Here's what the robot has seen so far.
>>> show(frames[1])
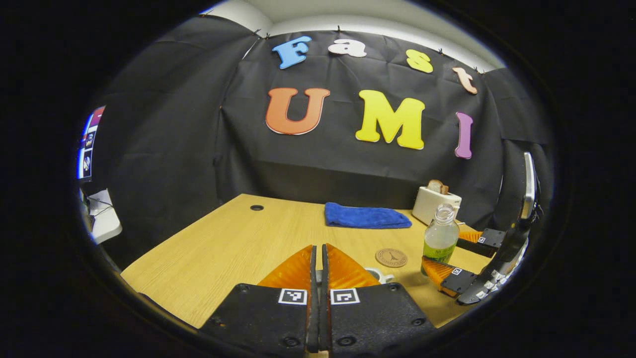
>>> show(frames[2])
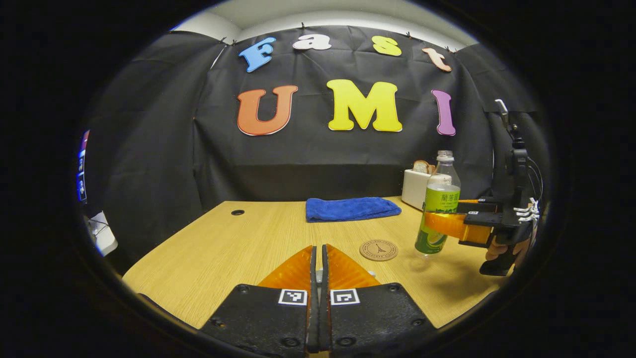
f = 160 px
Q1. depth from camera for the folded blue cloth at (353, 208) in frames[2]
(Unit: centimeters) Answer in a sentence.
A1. That's 51.7 cm.

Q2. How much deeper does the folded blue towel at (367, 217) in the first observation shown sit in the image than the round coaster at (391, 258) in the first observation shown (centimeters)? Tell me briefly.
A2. 21.6 cm, approximately.

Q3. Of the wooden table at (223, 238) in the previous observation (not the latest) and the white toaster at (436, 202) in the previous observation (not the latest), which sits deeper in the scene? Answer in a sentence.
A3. That would be the white toaster.

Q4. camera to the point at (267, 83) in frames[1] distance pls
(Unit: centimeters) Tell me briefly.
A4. 66.6 cm.

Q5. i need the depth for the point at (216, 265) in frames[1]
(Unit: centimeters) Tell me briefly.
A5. About 21.9 cm from the camera.

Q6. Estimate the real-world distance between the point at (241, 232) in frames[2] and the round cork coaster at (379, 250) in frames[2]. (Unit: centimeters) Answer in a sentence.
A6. I get 36.5 cm.

